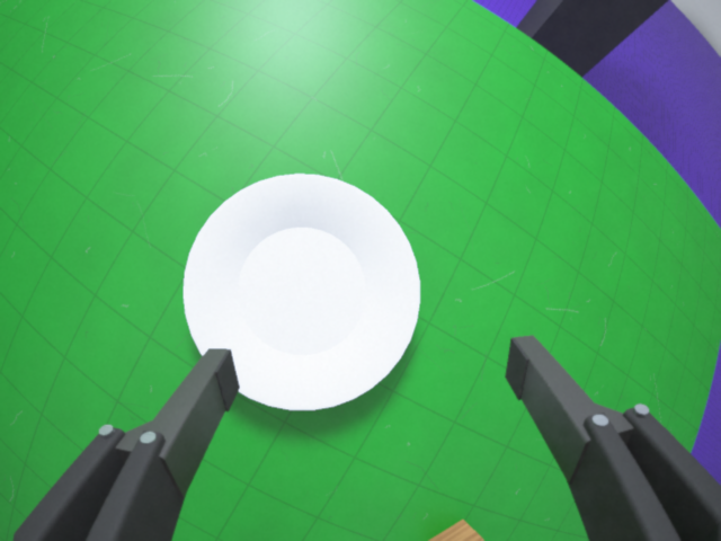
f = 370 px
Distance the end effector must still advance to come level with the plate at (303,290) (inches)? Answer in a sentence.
Projected onto the approach axis, the distance from the fingertips to the plate comes to 4.1 inches.
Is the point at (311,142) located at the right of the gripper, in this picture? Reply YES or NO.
NO
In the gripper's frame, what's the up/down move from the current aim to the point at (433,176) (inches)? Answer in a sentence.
Viewed through the wrist-mounted camera, the point at (433,176) is displaced vertically from the gripper's boresight by 2.3 inches up.
